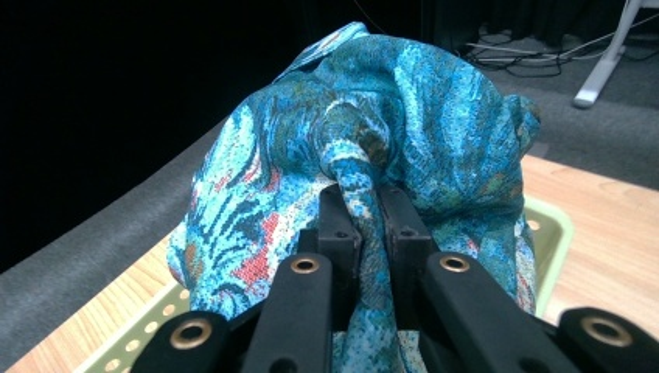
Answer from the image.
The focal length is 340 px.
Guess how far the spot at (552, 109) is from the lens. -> 1.41 m.
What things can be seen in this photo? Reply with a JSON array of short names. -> ["patterned blue cloth", "black gripper fingers", "pale green basket with holes", "wooden tabletop", "grey floor", "cables", "white furniture leg"]
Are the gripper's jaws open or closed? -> The jaws are closed, pinching a fold of material between them.
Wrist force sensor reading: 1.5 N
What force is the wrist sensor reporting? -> The wrist sensor is reporting a force of 1.5 N.
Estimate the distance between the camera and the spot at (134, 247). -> Close to 1.24 m.
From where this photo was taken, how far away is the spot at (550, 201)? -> Close to 0.33 m.
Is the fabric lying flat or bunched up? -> The fabric is bunched up.
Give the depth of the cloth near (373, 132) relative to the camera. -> About 0.10 m from the camera.
